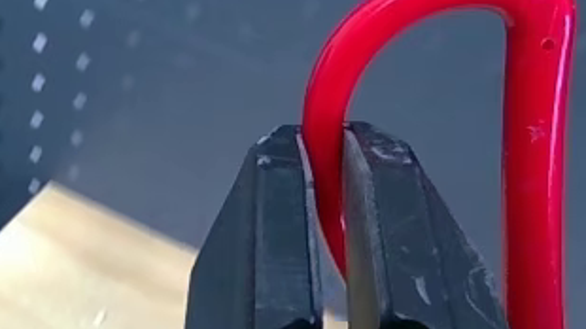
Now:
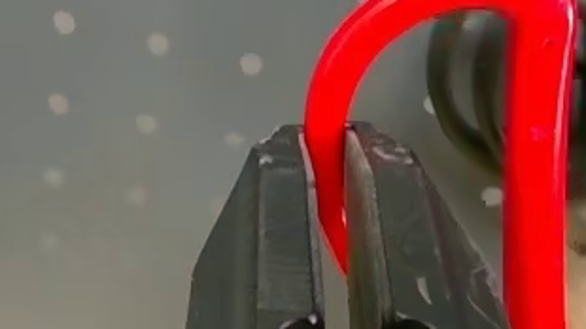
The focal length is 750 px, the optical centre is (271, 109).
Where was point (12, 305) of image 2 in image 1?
[287, 5]
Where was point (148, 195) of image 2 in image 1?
out of view
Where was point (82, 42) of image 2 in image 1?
out of view
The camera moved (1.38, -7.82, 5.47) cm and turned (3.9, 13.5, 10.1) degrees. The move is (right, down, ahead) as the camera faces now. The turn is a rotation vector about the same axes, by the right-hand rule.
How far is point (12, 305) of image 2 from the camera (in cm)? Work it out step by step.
Same point in image 1: (287, 5)
Lens distortion: small
With the camera's turn undone = (287, 5) rotated by (-3.9, -13.5, -10.1) degrees = (95, 69)
Disparity in y = 69 - 305 = -236 px
Pixels from centre = 69 - 109 = -40 px
Depth = (focal length * move down - pixels from centre * move ahead) / disparity = (750 * (-7.82) - (-40) * 5.47) / (-236) = (-5865 - (-218.8)) / (-236) = -5646.2 / (-236) = 23.9 cm
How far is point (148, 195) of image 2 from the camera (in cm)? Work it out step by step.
Same point in image 1: out of view, so can't triangulate
Estimated depth ~ 21.4 cm
